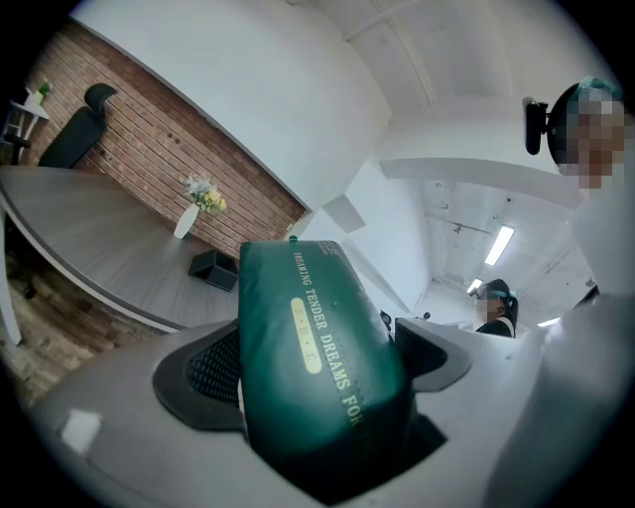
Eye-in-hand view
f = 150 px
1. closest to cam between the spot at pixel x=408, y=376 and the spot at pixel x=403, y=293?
The spot at pixel x=408, y=376.
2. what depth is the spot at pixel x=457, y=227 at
Approximately 6.9 feet.
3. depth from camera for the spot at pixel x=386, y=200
Approximately 4.4 feet.
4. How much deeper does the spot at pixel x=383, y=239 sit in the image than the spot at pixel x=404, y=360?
Approximately 5.9 feet.
